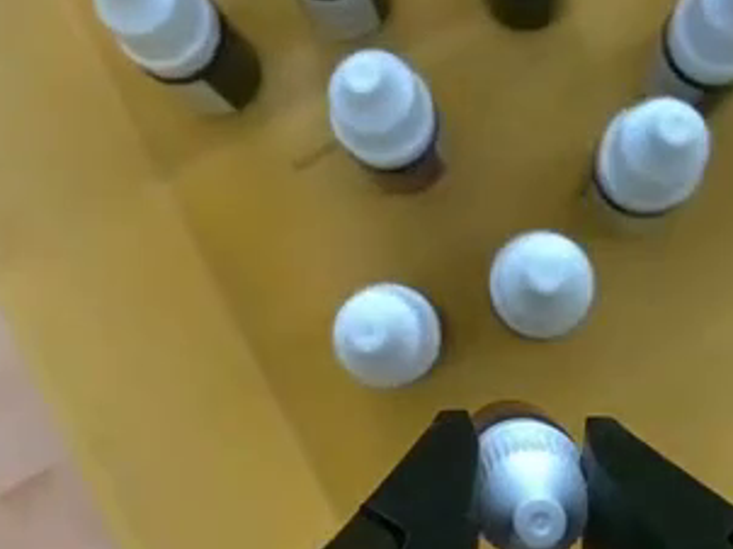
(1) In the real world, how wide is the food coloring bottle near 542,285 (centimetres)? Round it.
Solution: 2 cm.
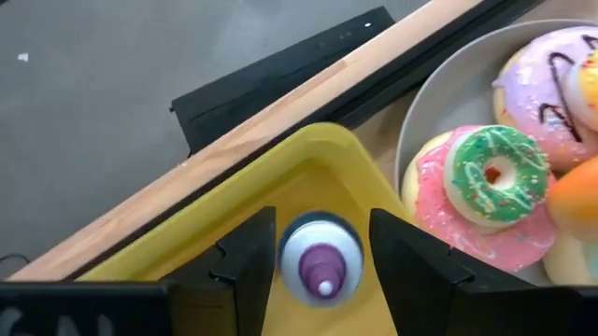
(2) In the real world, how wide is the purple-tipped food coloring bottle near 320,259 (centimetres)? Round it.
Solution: 3 cm.
